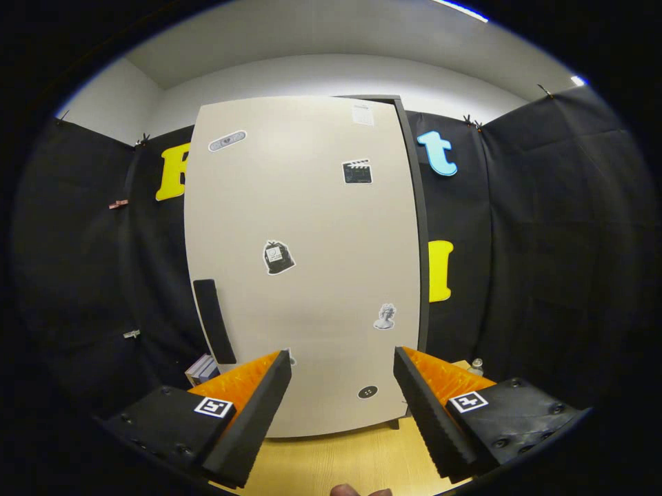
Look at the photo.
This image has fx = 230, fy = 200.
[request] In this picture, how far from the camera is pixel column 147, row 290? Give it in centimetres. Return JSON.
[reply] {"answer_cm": 68.6}
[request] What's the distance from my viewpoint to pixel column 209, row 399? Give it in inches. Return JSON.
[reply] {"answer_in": 2.7}
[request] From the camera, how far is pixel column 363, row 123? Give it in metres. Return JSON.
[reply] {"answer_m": 0.319}
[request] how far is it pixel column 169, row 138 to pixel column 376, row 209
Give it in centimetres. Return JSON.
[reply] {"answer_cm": 104.9}
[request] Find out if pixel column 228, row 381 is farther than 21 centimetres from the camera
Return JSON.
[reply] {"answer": false}
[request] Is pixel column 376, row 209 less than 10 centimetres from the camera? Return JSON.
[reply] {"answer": false}
